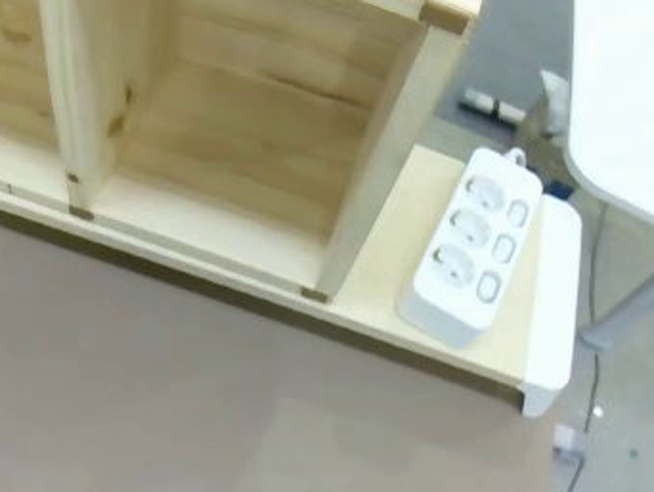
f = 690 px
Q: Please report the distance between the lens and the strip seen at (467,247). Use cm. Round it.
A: Its depth is about 54 centimeters.
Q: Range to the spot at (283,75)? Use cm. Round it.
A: Roughly 59 centimeters.
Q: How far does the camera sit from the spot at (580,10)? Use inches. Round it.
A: Maybe 38 inches.
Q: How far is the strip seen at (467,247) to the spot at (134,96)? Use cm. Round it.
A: It's about 29 centimeters.
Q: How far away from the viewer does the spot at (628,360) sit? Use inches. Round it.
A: Around 69 inches.
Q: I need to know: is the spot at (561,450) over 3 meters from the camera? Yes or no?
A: No
